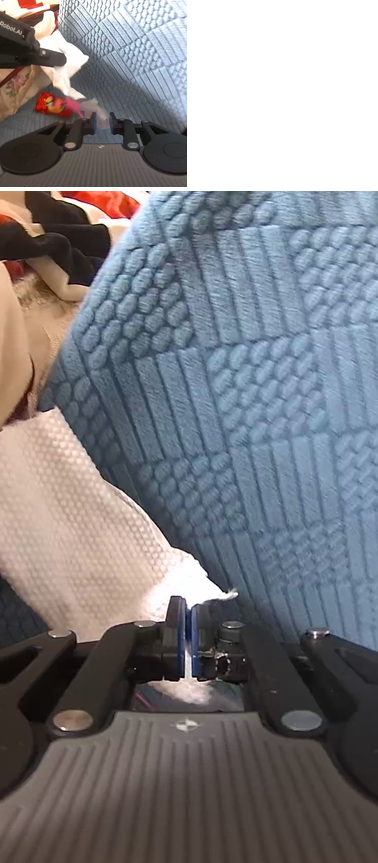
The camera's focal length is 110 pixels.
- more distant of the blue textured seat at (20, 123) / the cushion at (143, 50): blue textured seat
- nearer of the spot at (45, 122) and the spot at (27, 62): spot at (27, 62)
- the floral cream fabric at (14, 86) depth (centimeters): 20.4
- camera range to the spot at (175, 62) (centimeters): 12.0
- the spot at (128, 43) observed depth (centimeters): 15.5
